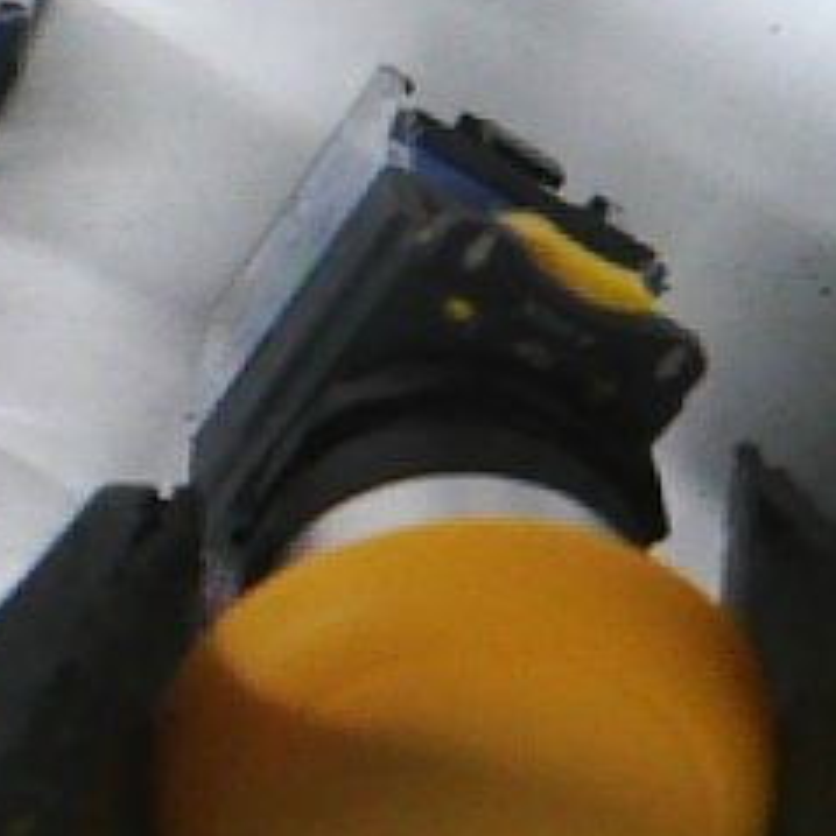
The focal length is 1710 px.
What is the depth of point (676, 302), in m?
0.213
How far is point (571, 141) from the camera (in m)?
0.207
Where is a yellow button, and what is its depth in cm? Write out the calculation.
Pixel: (466, 757)
Edge pixels: (159, 778), (767, 778)
Size in the image = 767 - 159 = 608 px
Real size ≈ 3.7 cm
Distance = focal length * real size / size in the image = 1710 * 3.7 / 608 = 10.4 cm
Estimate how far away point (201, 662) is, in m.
0.105
